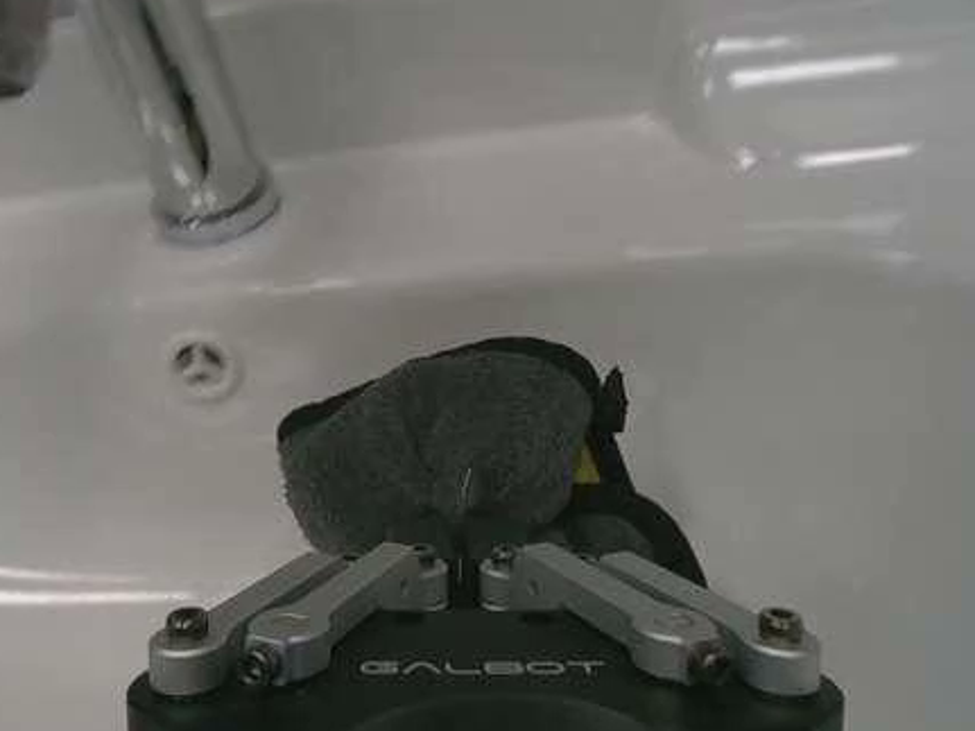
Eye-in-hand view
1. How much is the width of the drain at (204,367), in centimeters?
Something like 2.8 centimeters.
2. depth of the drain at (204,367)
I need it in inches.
12.9 inches.
